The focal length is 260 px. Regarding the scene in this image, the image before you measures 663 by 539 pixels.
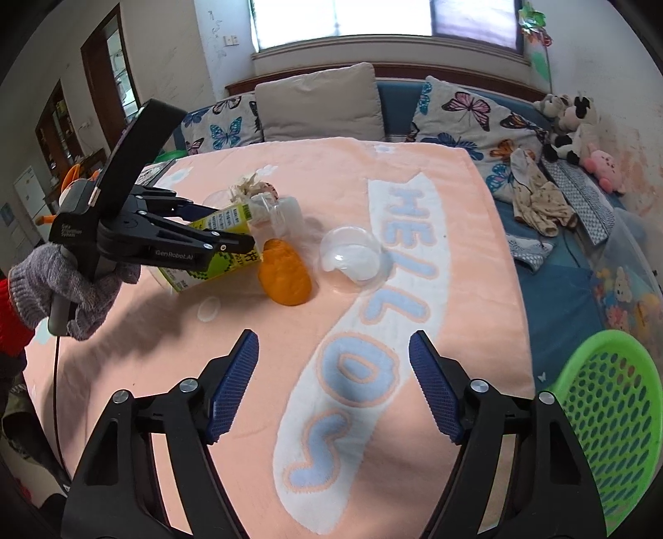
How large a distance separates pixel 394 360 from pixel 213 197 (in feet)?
1.180

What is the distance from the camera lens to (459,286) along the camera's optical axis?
0.206m

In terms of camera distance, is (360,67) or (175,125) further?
(360,67)

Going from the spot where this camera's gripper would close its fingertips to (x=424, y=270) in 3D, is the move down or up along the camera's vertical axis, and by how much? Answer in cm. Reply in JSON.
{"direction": "up", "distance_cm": 3.3}

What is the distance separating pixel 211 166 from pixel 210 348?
1.427 feet

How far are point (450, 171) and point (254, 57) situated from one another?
2.045 m

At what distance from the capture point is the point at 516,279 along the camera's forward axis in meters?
0.203

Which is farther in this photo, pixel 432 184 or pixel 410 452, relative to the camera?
pixel 432 184

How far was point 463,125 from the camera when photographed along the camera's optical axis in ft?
2.684

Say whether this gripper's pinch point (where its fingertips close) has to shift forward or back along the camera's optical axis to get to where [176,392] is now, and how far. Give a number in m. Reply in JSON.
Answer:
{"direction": "back", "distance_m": 0.063}

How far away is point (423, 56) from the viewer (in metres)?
1.199

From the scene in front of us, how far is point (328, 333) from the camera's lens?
0.631 ft

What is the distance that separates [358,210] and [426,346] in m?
0.220

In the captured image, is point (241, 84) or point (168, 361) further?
point (241, 84)

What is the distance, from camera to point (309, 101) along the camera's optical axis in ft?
3.115

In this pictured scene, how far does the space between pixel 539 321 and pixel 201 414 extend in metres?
0.660

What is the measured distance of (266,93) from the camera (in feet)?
3.240

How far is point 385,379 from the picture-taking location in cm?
16.3

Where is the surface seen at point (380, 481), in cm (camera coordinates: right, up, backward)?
(2.9, -13.1, -11.4)

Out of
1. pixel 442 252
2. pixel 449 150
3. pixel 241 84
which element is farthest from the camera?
pixel 241 84

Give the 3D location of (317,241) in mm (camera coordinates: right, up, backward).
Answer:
(-17, 27, -265)

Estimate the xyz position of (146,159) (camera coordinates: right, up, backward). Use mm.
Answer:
(-114, 66, -115)

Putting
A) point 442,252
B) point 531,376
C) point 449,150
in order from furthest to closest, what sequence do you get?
point 449,150 → point 442,252 → point 531,376

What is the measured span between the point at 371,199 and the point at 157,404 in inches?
11.75

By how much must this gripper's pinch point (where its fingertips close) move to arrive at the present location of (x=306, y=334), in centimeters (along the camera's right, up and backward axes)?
(-2.2, -1.6, -6.5)

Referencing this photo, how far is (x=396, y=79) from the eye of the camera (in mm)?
955

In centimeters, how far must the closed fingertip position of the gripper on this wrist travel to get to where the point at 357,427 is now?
7.0
